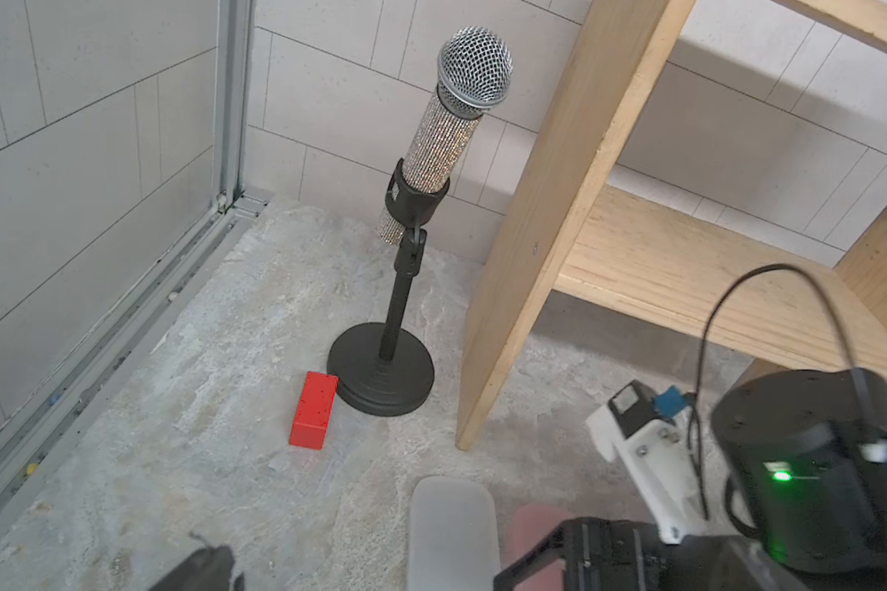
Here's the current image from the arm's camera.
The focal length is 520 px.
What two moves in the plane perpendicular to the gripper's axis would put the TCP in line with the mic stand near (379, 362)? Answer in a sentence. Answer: Move the gripper 98 mm left and 217 mm down.
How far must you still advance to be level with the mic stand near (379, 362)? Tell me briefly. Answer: 355 mm along the approach axis.
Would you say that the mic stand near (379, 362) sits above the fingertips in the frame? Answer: Yes.
